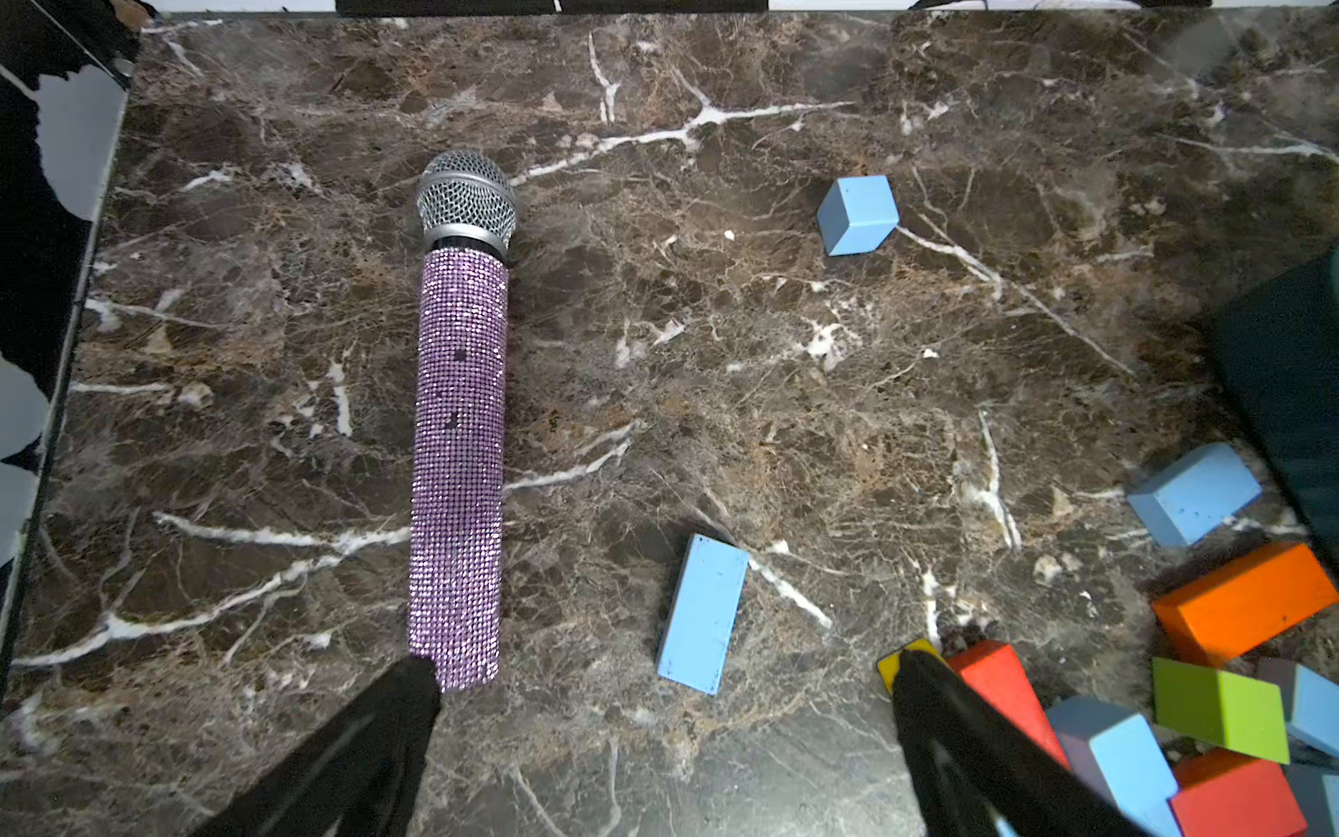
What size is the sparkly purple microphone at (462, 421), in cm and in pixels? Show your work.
Actual span: about 22.8 cm
Edge pixels: (457, 690), (468, 150)
Span in the image = sqrt((468 - 457)^2 + (690 - 150)^2) = 540 px
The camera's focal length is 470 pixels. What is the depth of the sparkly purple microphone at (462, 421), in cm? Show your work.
Depth = focal length * actual span / span in the image = 470 * 22.8 / 540 = 19.8 cm
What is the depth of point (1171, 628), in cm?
24.0
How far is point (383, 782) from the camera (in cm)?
8.0
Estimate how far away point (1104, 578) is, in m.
0.249
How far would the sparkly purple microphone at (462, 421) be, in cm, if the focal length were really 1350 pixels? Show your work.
Depth = focal length * actual span / span in the image = 1350 * 22.8 / 540 = 57.0 cm
